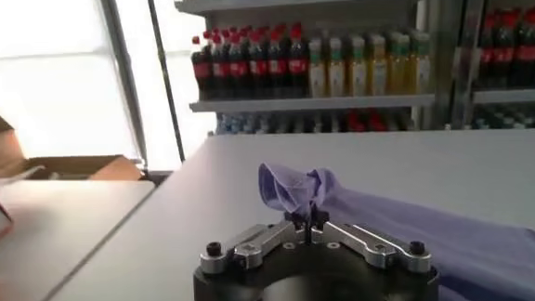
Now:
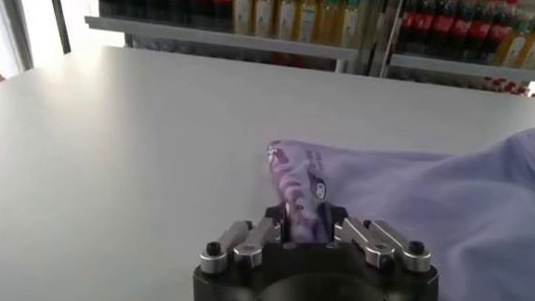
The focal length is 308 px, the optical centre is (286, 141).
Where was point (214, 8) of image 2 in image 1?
[292, 79]
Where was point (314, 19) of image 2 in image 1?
[385, 73]
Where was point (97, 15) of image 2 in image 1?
[198, 101]
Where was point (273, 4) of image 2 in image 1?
[345, 66]
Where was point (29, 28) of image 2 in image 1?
[142, 115]
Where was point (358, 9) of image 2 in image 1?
[429, 55]
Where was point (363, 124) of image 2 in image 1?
[466, 187]
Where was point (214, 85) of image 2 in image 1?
[315, 161]
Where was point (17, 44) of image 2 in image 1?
[134, 129]
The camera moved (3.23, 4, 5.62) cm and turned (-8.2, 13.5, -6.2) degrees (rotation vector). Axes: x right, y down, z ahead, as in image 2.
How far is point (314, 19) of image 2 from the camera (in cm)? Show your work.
In image 1: (385, 73)
Lens distortion: small
With the camera's turn undone = (385, 73) rotated by (8.2, -13.5, 6.2) degrees = (321, 37)
Disparity in y = 37 - 19 = 18 px
Pixels from centre = 37 - 141 = -104 px
Depth = (focal length × move down - pixels from centre × move ahead) / disparity = (308 × 4 - (-104) × 5.62) / 18 = (1232 - (-584.48)) / 18 = 1816.48 / 18 = 100.9 cm
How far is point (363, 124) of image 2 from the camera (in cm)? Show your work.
In image 1: (466, 187)
Lens distortion: small
With the camera's turn undone = (466, 187) rotated by (8.2, -13.5, 6.2) degrees = (374, 154)
Disparity in y = 154 - 124 = 30 px
Pixels from centre = 154 - 141 = 13 px
Depth = (focal length × move down - pixels from centre × move ahead) / disparity = (308 × 4 - 13 × 5.62) / 30 = (1232 - 73.06) / 30 = 1158.94 / 30 = 38.6 cm
